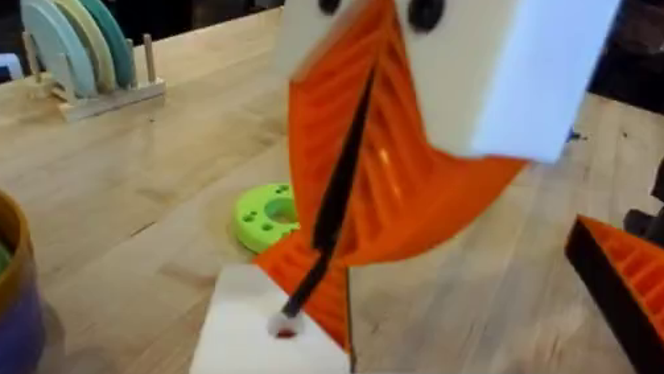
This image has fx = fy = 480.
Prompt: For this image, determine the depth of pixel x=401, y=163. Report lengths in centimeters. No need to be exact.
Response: around 13 centimeters

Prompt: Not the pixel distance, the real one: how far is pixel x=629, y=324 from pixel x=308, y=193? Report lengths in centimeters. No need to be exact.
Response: around 10 centimeters

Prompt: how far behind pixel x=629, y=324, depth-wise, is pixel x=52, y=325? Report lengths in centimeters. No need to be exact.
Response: around 22 centimeters

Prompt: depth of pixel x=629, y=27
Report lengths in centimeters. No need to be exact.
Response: around 163 centimeters

